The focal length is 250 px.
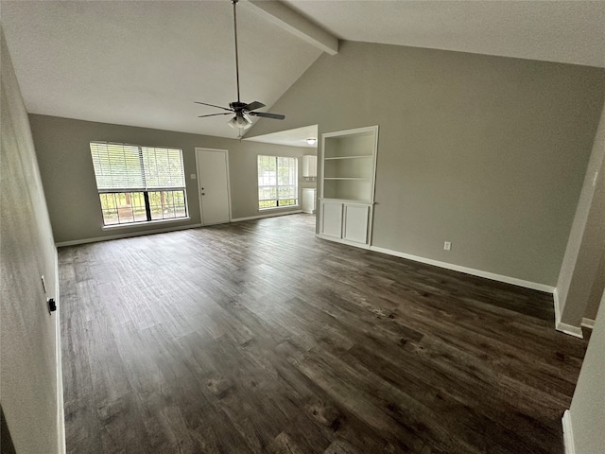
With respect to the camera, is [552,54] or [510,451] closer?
[510,451]

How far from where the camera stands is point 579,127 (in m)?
2.52

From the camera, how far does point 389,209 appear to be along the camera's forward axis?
4.10m

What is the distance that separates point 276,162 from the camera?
8227 millimetres

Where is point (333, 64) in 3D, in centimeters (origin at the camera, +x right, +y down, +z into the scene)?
(54, -288, 437)

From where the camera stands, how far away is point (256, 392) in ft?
5.17

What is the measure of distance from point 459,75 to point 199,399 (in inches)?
170

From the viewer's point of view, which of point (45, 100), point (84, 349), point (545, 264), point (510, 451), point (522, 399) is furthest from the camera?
point (45, 100)

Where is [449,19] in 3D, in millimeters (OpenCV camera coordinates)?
(1418, -2002, 2375)

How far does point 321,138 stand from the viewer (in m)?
4.83

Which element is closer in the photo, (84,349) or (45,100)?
(84,349)

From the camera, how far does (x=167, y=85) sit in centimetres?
419

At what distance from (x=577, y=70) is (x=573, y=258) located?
1.89 m

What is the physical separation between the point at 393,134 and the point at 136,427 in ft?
14.0

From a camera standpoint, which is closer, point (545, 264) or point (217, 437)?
point (217, 437)

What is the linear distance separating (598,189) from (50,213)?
7.48 meters

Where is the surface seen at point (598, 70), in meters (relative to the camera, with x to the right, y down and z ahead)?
(2.86, -1.51, 2.38)

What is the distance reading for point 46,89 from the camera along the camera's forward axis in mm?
3662

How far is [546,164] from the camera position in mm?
2730

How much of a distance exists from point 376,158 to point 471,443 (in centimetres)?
363

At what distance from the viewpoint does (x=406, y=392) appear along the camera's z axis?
1.57 meters

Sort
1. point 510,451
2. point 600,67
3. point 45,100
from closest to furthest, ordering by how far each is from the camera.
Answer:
1. point 510,451
2. point 600,67
3. point 45,100

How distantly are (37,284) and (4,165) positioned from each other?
0.81 m
